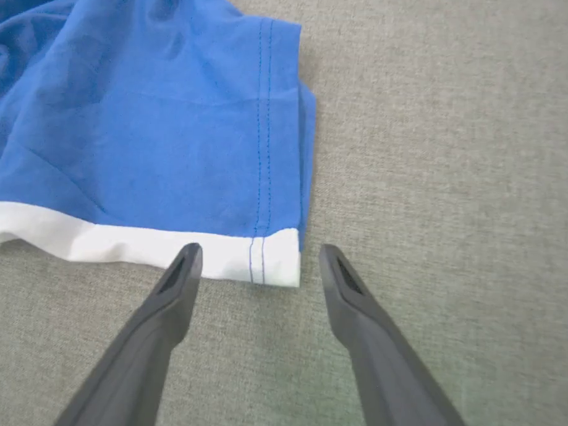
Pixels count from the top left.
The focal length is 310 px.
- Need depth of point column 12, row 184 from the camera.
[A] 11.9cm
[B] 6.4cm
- [A]
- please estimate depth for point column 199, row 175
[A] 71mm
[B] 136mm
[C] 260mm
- [B]
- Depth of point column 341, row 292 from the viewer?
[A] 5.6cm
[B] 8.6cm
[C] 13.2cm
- [B]
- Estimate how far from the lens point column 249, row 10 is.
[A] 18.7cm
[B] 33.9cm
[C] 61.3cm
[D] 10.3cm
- [A]
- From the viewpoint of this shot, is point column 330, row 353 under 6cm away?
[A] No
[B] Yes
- [A]
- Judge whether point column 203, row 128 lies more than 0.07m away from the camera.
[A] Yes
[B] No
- [A]
